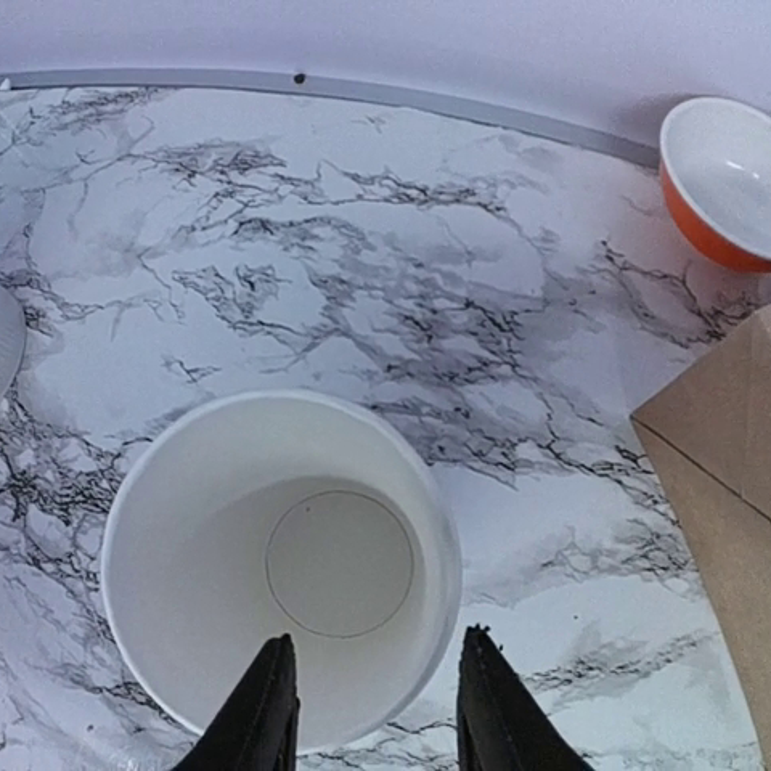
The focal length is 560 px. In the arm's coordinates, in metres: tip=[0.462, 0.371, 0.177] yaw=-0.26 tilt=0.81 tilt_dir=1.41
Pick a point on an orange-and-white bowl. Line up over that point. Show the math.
Orange-and-white bowl: at (749, 196)
Going straight down, the gripper lands at: (408, 610)
Gap right in the image: about 0.222 m
Gap up in the image: about 0.216 m
Image right, in the arm's axes = (cos(yaw), sin(yaw)) = (cos(-0.26), sin(-0.26)) = (0.966, -0.257)
Image up, in the arm's axes = (-sin(yaw), cos(yaw)) = (0.257, 0.966)
Move = gap right * image right + gap up * image up = 0.222 * (0.966, -0.257) + 0.216 * (0.257, 0.966) = (0.270, 0.152) m
New position = tip + move = (0.462, 0.371) + (0.270, 0.152) = (0.732, 0.523) m
Length of the move = sqrt(0.270^2 + 0.152^2) = 0.310 m
Lined up before moving (within 0.02 m)? 0.310 >= 0.02, so no
